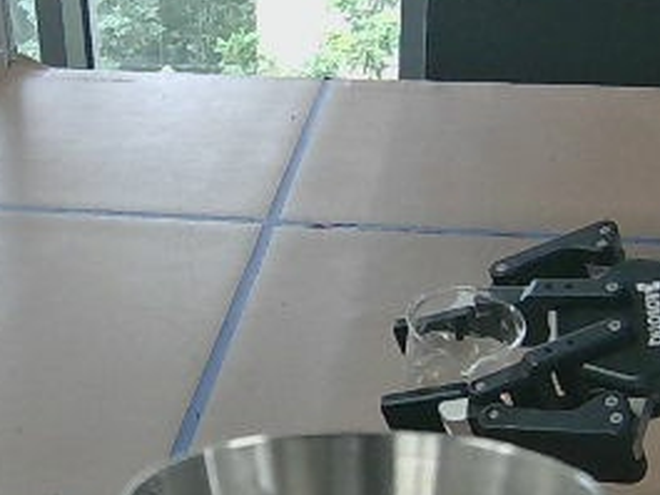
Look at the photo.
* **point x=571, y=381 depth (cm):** 44.5
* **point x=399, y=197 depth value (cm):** 100.4
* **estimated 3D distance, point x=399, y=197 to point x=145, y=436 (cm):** 39.9
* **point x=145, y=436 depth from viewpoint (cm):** 67.8
